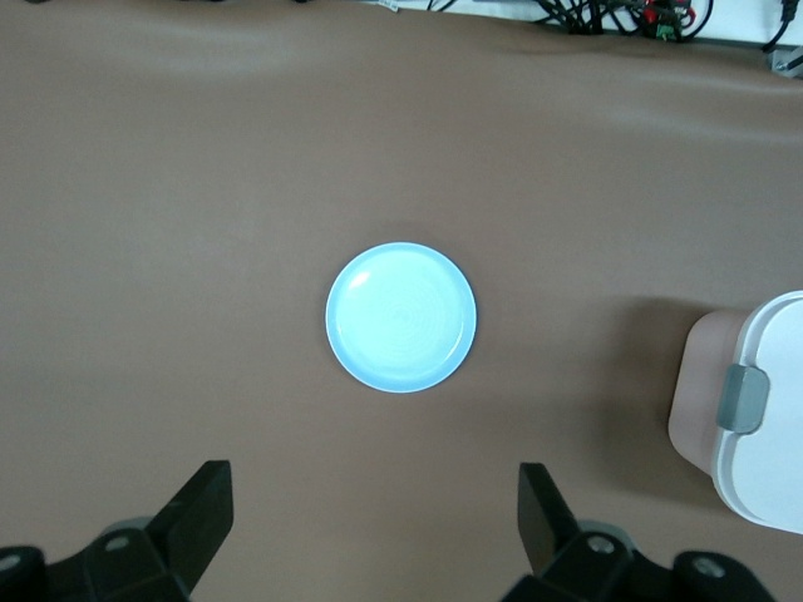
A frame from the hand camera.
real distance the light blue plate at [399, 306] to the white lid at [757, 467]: 41.0 cm
